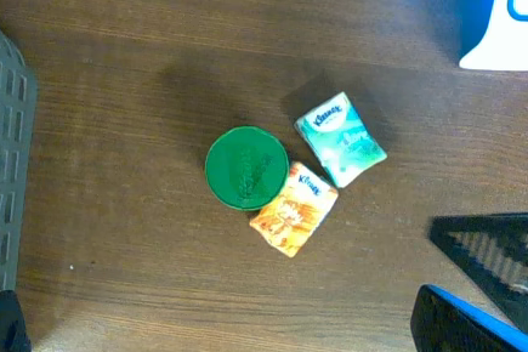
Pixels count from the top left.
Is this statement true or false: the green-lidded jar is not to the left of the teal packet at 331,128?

false

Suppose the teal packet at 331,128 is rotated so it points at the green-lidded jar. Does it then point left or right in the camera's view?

left

